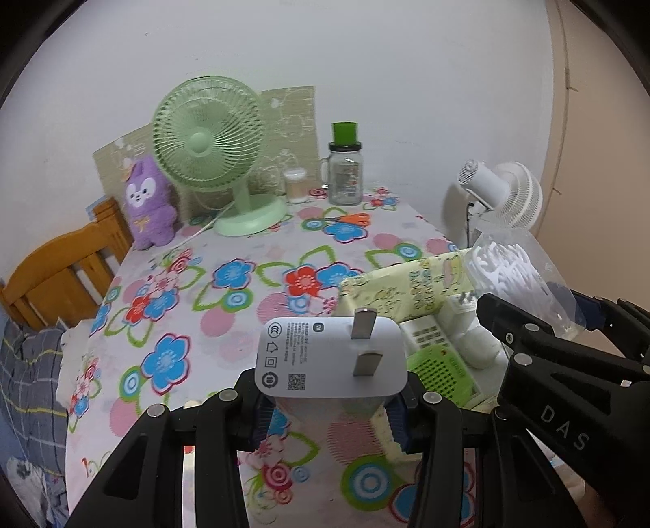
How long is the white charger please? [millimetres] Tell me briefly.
It's 47 mm long.
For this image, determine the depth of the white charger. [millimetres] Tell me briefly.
It's 75 mm away.
